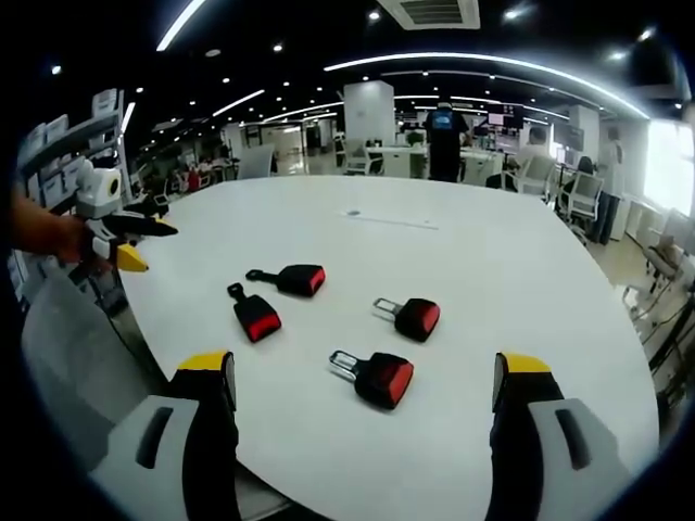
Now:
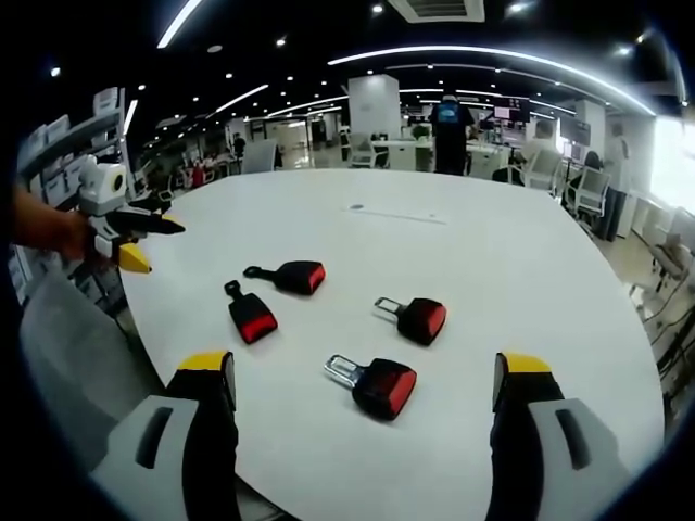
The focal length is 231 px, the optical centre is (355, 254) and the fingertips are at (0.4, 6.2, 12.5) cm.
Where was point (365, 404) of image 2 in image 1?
[366, 395]
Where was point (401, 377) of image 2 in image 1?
[399, 369]
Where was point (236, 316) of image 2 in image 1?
[241, 316]
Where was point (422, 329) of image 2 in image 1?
[418, 326]
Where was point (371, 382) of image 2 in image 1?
[372, 374]
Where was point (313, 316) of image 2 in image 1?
[315, 316]
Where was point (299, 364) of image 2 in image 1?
[302, 360]
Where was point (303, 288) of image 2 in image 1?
[304, 290]
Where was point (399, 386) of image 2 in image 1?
[397, 378]
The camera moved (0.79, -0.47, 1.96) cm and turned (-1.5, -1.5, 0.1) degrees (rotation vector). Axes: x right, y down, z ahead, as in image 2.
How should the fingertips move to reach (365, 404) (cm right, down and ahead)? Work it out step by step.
In image 1: (366, 395)
Lens distortion: too large to triangulate
Depth ≈ 17.6 cm
Right of the camera ≈ 0.9 cm
Down from the camera ≈ 13.5 cm
From the fingertips = (right, down, depth) − fingertips = (0.9, 13.5, 17.6) − (0.4, 6.2, 12.5) = (0.5, 7.3, 5.1) cm
Would closing now pinch that exact spot? no
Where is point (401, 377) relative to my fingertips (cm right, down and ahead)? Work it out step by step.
In image 1: (399, 369)
Lens distortion: too large to triangulate
Depth ≈ 18.2 cm
Right of the camera ≈ 4.1 cm
Down from the camera ≈ 10.9 cm
From the fingertips = (right, down, depth) − fingertips = (4.1, 10.9, 18.2) − (0.4, 6.2, 12.5) = (3.7, 4.7, 5.7) cm
Would closing now pinch that exact spot? no
